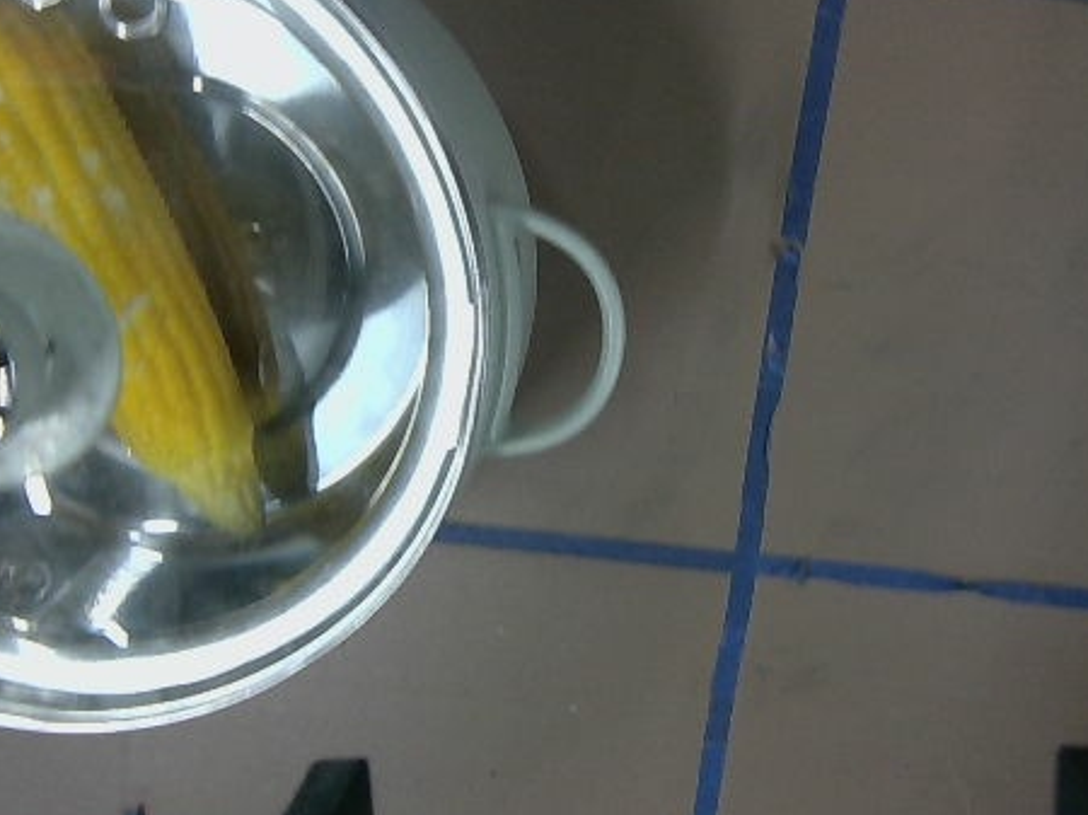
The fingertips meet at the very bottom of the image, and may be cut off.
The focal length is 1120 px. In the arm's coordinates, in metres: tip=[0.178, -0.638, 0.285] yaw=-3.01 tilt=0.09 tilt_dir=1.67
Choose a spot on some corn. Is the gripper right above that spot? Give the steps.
Corn: at (8, 81)
Going straight down, the gripper lands at: (658, 390)
Offset right in the picture: about -0.187 m
Offset up in the picture: about 0.112 m
Picture right, in the arm's axes = (cos(yaw), sin(yaw)) = (cos(-3.01), sin(-3.01)) = (-0.991, -0.131)
Picture up, in the arm's axes = (-sin(yaw), cos(yaw)) = (0.131, -0.991)
Move = offset right * picture right + offset up * picture up = -0.187 * (-0.991, -0.131) + 0.112 * (0.131, -0.991) = (0.200, -0.086) m
Target = tip + move = (0.178, -0.638) + (0.200, -0.086) = (0.378, -0.724) m
Distance to move = sqrt(0.200^2 + (-0.086)^2) = 0.218 m
Lined up (within 0.02 m)? 0.218 >= 0.02, so no
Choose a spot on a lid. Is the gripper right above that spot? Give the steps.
Lid: at (165, 330)
Going straight down, the gripper lands at: (658, 390)
Offset right in the picture: about -0.153 m
Offset up in the picture: about 0.038 m
Picture right, in the arm's axes = (cos(yaw), sin(yaw)) = (cos(-3.01), sin(-3.01)) = (-0.991, -0.131)
Picture up, in the arm's axes = (-sin(yaw), cos(yaw)) = (0.131, -0.991)
Move = offset right * picture right + offset up * picture up = -0.153 * (-0.991, -0.131) + 0.038 * (0.131, -0.991) = (0.157, -0.018) m
Target = tip + move = (0.178, -0.638) + (0.157, -0.018) = (0.335, -0.656) m
Distance to move = sqrt(0.157^2 + (-0.018)^2) = 0.158 m
Lined up (within 0.02 m)? 0.158 >= 0.02, so no
